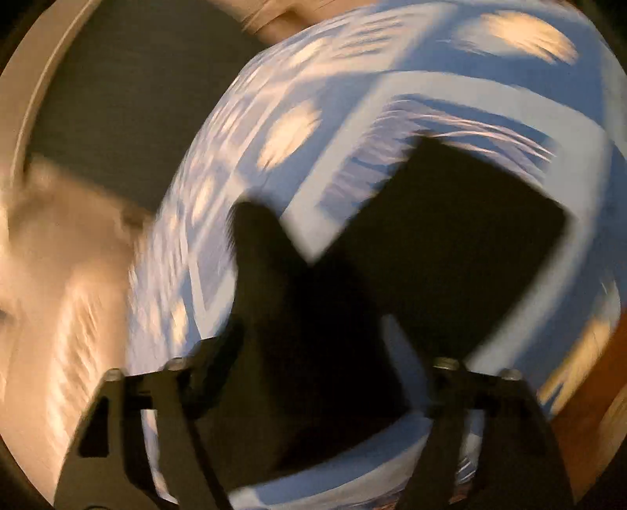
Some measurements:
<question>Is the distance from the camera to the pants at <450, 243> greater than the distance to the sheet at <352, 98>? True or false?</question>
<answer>false</answer>
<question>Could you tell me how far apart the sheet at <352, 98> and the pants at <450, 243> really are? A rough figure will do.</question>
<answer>about 21 centimeters</answer>
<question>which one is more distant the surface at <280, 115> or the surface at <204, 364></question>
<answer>the surface at <280, 115></answer>
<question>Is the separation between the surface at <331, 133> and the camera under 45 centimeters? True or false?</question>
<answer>true</answer>
